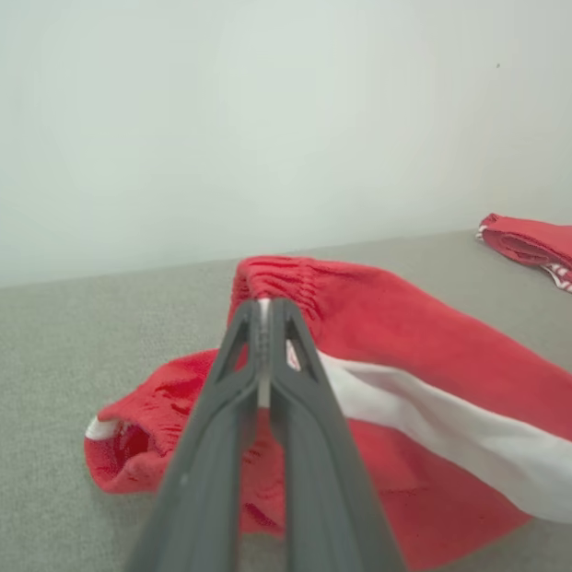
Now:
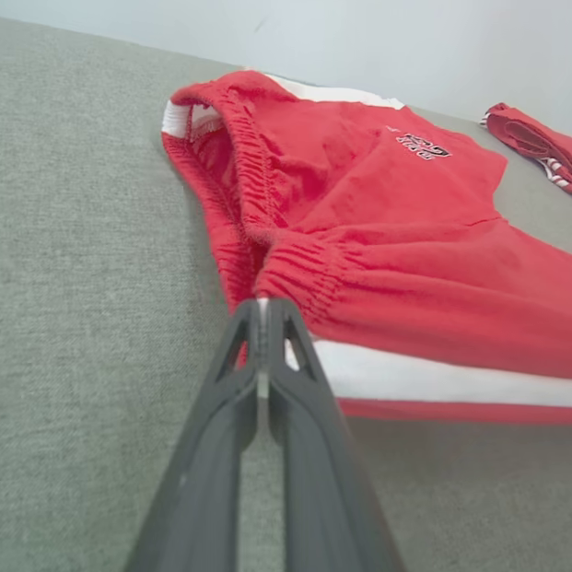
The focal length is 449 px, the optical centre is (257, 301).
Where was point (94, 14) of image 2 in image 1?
[107, 240]
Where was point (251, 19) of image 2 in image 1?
[242, 205]
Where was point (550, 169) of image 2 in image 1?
[557, 276]
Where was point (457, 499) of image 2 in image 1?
out of view
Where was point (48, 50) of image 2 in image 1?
[72, 326]
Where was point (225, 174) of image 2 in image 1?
hidden
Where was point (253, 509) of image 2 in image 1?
out of view
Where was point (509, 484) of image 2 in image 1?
out of view
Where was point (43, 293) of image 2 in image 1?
out of view
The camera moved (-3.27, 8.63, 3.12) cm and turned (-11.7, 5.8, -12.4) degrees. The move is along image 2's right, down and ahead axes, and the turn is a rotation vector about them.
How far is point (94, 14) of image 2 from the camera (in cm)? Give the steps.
Same point in image 1: (107, 240)
Lens distortion: too large to triangulate
Depth: about 50.0 cm
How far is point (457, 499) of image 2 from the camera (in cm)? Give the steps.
Same point in image 1: out of view, so can't triangulate
Depth: about 18.7 cm
